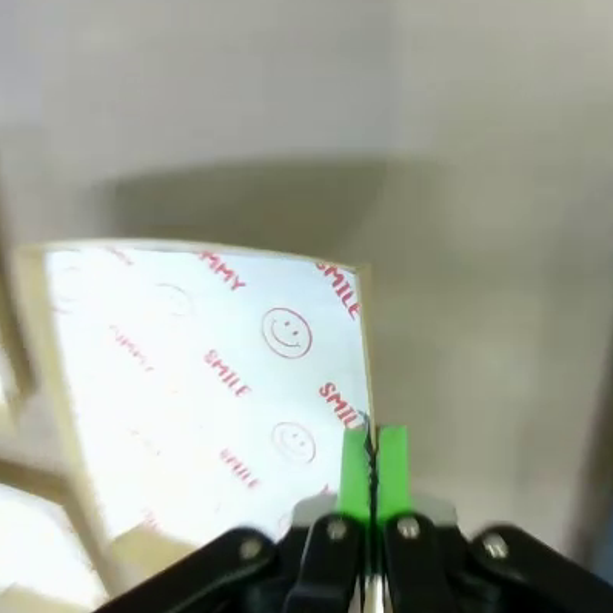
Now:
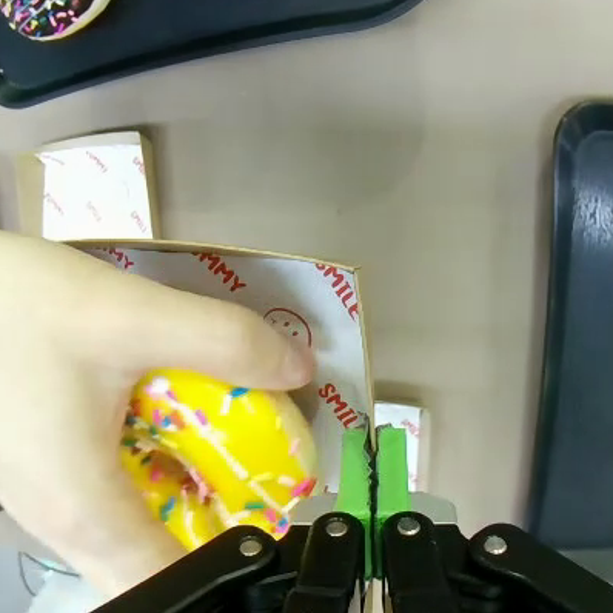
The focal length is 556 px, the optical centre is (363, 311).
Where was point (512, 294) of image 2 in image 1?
[565, 415]
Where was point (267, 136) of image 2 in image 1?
[144, 139]
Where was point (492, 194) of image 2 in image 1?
[551, 256]
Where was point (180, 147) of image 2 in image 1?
[17, 159]
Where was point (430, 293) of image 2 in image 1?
[430, 410]
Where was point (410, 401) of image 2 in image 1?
hidden
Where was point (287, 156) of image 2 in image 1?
[179, 175]
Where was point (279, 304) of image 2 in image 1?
moved
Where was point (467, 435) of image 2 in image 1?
hidden
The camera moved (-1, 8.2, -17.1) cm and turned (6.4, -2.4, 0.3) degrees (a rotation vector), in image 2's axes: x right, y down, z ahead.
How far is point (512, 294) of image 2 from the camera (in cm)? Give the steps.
Same point in image 1: (565, 415)
Lens distortion: too large to triangulate
Depth ≈ 38.9 cm
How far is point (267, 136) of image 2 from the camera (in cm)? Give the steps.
Same point in image 1: (144, 139)
Lens distortion: too large to triangulate
Depth ≈ 38.4 cm
